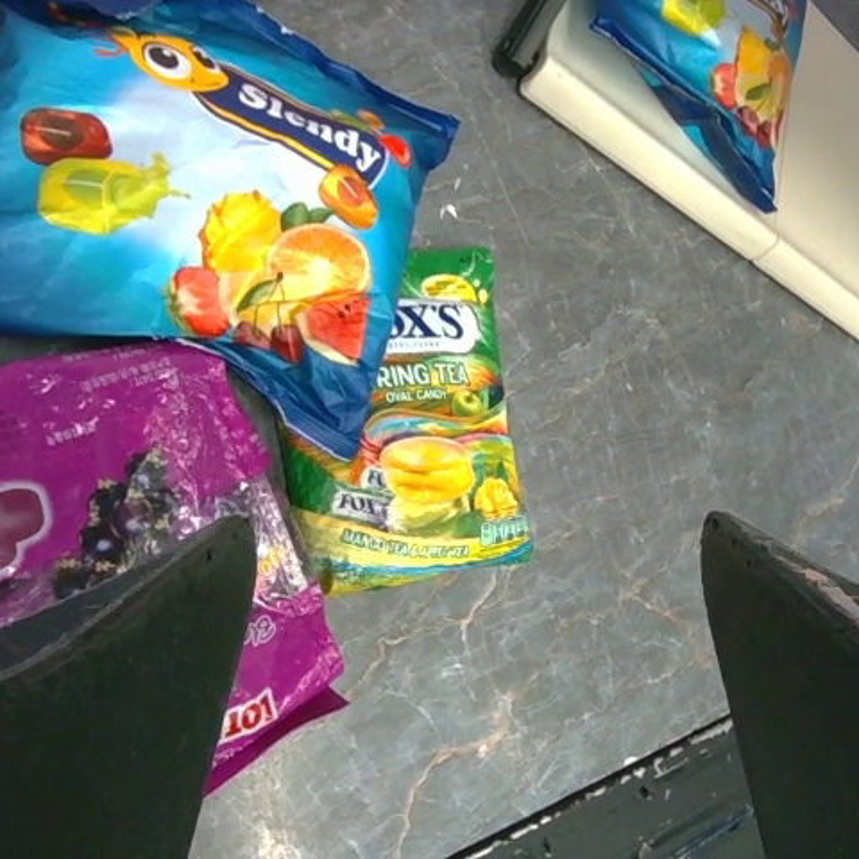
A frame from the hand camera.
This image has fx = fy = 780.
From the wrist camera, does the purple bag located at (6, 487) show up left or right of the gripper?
Left.
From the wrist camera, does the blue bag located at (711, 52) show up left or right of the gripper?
Right.
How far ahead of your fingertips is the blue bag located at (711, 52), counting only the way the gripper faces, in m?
~0.395 metres.
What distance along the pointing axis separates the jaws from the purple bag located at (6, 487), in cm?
~6.2 centimetres.
